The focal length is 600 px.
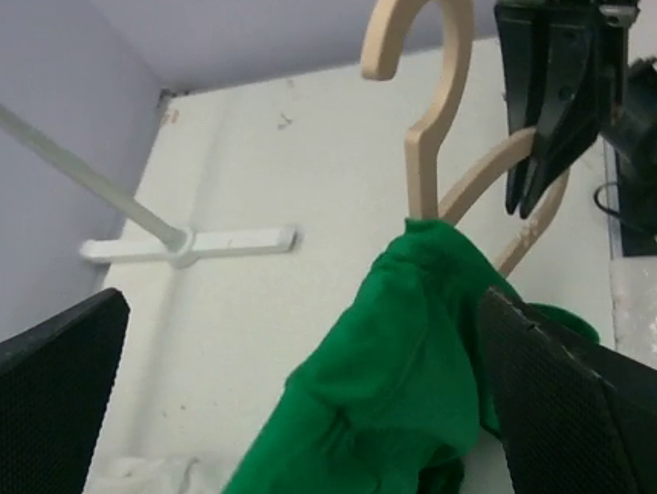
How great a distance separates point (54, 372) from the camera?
0.113 meters

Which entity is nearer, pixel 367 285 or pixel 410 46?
pixel 367 285

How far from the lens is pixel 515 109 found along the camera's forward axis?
0.370 metres

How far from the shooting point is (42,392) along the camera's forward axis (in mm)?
108

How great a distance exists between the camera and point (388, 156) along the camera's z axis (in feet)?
2.636

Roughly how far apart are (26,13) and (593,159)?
806 mm

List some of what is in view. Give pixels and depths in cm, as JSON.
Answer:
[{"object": "green fabric", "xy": [362, 438], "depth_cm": 23.9}, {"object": "hook", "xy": [453, 55], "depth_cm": 23.4}]

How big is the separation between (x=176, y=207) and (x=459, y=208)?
27.67 inches

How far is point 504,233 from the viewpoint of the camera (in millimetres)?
681

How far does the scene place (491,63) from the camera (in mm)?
806

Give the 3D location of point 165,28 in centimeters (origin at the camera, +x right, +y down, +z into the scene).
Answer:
(-27.4, -36.8, 98.8)

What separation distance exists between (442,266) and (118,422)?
64.6 centimetres

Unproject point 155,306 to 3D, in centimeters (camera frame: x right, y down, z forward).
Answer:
(-24.6, 8.4, 84.6)

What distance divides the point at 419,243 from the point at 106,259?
765mm

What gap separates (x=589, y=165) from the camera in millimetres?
677

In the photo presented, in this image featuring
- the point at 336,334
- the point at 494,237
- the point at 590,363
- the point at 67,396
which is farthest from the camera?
the point at 494,237

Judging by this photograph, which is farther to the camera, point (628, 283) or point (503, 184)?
point (503, 184)

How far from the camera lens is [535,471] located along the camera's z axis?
0.113 m
